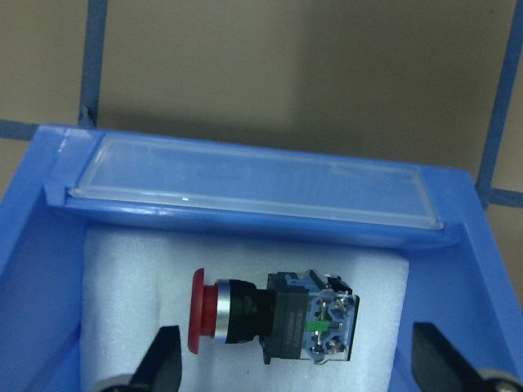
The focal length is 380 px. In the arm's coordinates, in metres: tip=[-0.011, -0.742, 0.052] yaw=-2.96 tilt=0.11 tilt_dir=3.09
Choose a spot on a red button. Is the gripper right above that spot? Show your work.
Red button: at (273, 314)
Where the gripper would land: (286, 314)
Error right in the picture: about -0.006 m
Error up in the picture: about -0.001 m
Picture right, in the arm's axes = (cos(yaw), sin(yaw)) = (cos(-2.96), sin(-2.96)) = (-0.984, -0.181)
Picture up, in the arm's axes = (-sin(yaw), cos(yaw)) = (0.181, -0.984)
Move = error right * picture right + error up * picture up = -0.006 * (-0.984, -0.181) + (-0.001) * (0.181, -0.984) = (0.006, 0.002) m
New position = tip + move = (-0.011, -0.742) + (0.006, 0.002) = (-0.005, -0.740) m
Length of the move = sqrt(0.006^2 + 0.002^2) = 0.006 m
Lined up (within 0.02 m)? 0.006 < 0.02, so yes
